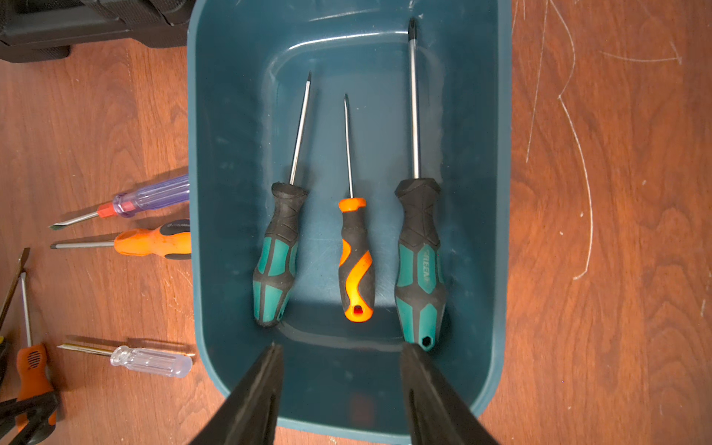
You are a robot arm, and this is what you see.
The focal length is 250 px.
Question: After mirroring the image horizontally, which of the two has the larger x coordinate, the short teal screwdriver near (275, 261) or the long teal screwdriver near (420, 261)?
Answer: the short teal screwdriver

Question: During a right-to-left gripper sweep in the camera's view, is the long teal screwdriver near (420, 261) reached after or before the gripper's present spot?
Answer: before

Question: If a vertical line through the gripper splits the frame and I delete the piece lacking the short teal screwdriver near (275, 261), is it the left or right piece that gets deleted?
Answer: right

